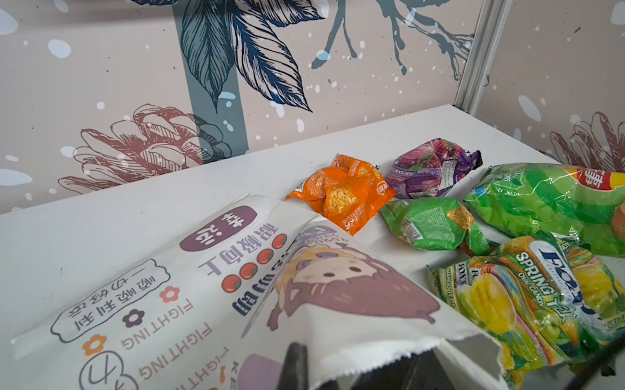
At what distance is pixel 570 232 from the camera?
408 millimetres

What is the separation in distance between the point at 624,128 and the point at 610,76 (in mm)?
88

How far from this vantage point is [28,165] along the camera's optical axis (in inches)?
17.83

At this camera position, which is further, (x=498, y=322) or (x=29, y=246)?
(x=29, y=246)

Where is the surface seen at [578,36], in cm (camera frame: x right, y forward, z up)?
(48.3, 57.5, 27.2)

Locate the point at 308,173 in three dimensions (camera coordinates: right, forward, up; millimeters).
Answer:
(-7, 554, 37)

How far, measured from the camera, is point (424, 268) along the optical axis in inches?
16.07

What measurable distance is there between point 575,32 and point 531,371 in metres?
0.572

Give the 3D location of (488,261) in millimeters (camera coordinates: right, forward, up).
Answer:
(180, 334, -63)

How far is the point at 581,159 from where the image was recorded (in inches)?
24.96

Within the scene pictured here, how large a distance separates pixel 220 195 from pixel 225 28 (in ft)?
0.812

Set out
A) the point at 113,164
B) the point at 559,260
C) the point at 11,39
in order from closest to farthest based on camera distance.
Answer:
the point at 559,260, the point at 11,39, the point at 113,164

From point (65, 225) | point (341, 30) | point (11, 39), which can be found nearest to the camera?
point (11, 39)

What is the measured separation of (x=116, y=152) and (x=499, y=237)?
0.594 metres

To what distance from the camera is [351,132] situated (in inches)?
26.33

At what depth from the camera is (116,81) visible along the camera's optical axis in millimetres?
453

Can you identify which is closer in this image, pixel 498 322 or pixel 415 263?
pixel 498 322

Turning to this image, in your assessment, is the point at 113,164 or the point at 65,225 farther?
the point at 113,164

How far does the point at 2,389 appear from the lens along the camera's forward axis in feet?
0.953

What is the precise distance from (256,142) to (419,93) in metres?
0.410

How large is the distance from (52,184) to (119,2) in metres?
0.281

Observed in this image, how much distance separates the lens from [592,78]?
574 mm

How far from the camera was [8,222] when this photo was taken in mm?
443
